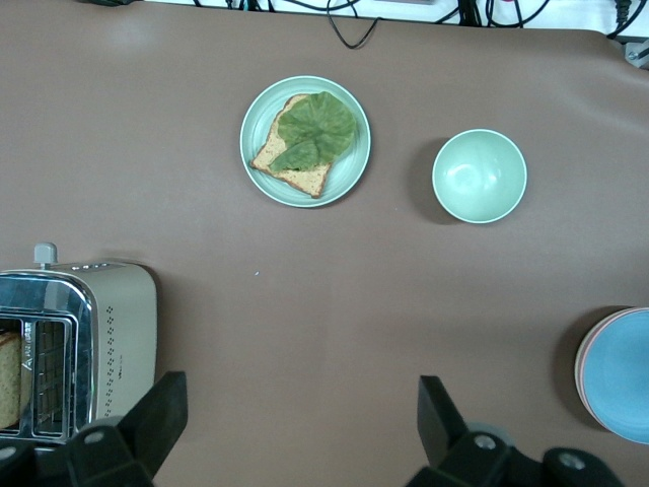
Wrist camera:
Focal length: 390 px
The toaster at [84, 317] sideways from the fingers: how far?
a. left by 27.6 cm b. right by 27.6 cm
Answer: a. left by 27.6 cm
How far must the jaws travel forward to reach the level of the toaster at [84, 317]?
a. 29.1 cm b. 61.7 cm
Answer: a. 29.1 cm
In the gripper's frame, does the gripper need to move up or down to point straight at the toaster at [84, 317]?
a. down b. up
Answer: a. down
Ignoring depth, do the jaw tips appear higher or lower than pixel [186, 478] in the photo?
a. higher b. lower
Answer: a. higher
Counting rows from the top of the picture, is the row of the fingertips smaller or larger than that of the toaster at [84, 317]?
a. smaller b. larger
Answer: b. larger
